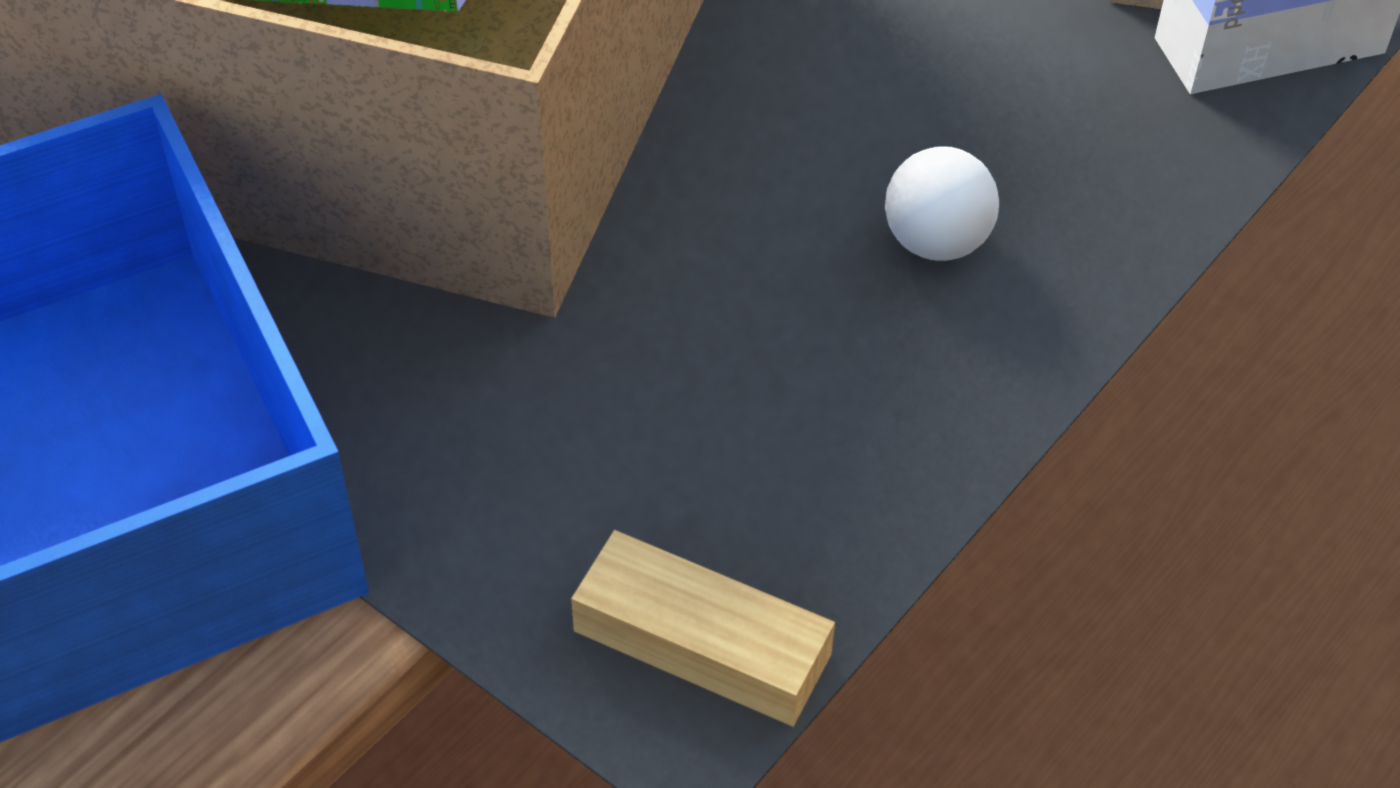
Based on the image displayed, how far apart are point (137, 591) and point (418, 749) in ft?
2.46

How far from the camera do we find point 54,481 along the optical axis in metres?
0.72

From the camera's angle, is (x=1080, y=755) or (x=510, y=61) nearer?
(x=510, y=61)

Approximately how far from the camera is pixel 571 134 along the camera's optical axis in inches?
28.92

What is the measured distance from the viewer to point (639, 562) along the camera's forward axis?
2.242ft

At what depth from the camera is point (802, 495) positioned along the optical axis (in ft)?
2.38

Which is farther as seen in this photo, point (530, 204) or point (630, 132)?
point (630, 132)

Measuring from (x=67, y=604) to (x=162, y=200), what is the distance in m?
0.19

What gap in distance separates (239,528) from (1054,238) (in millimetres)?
339

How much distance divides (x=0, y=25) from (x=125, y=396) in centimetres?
14.0

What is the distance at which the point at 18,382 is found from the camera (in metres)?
0.75

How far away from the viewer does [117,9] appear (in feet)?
2.35

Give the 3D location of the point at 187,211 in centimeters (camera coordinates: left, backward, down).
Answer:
(18.5, -74.6, -6.6)

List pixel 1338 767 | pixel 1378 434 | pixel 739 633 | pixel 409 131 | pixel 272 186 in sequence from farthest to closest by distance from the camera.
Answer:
pixel 1378 434 → pixel 1338 767 → pixel 272 186 → pixel 409 131 → pixel 739 633

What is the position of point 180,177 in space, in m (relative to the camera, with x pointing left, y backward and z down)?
(0.182, -0.725, -0.076)

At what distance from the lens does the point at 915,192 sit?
0.77 meters

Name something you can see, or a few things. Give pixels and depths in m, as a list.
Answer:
- block (703,627): 0.668 m

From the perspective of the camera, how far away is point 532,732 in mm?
1377
